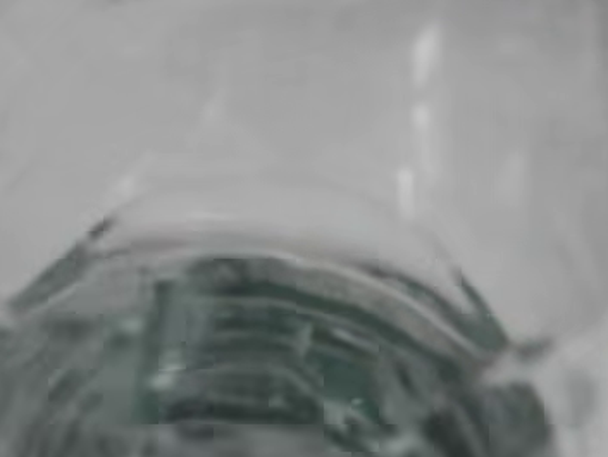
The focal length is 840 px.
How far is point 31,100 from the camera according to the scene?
1.184 ft

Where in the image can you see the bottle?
(266,392)

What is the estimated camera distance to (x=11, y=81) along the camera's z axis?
0.378 metres

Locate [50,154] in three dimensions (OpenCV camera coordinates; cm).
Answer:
(-9.8, -2.9, 32.1)

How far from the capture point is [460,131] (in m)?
0.369

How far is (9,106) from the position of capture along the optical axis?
354 mm

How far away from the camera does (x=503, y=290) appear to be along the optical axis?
0.873 feet

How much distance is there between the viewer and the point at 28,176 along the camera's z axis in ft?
0.996

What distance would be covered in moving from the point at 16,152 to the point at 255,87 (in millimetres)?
122

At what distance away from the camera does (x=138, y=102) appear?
0.369 m

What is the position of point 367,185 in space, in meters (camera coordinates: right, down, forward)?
(0.024, -0.016, 0.324)

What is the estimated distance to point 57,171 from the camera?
0.310 m
